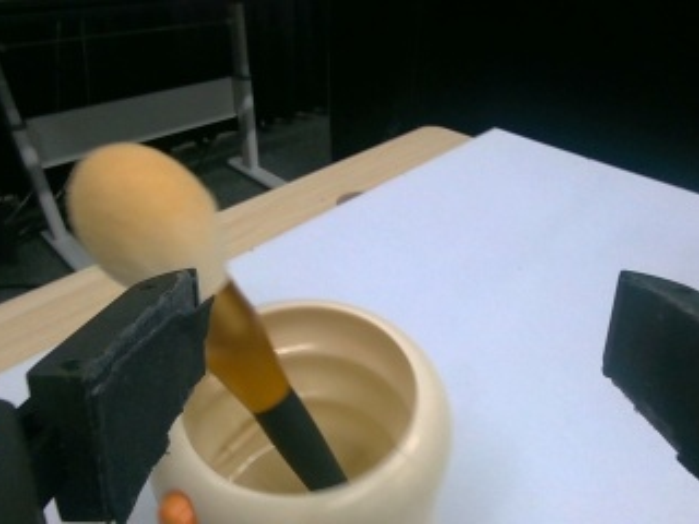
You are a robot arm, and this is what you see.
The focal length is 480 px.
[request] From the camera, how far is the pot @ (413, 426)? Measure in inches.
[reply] 5.9
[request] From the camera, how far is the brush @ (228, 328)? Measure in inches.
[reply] 5.9
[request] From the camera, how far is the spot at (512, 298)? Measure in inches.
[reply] 13.8
